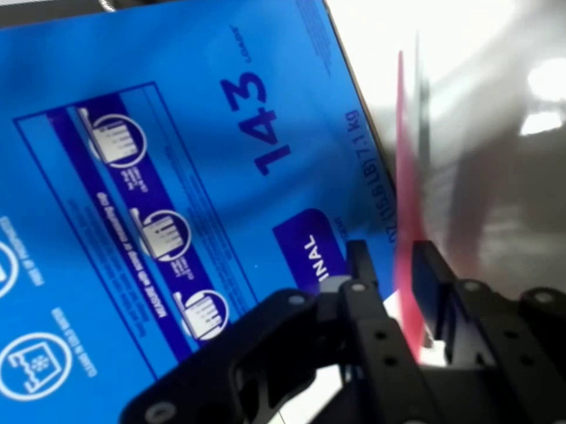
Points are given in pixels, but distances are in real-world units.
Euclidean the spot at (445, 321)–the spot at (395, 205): 3.9 in.
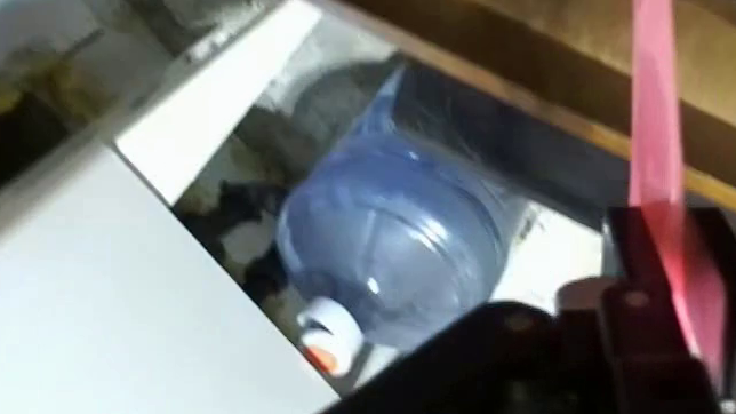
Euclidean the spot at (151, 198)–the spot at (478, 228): 13.8 in.
